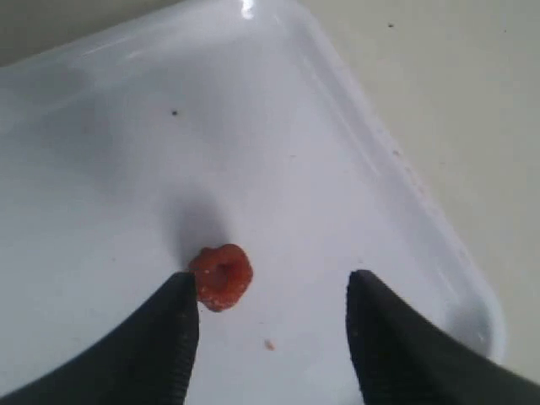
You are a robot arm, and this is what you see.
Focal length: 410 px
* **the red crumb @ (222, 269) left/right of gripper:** left
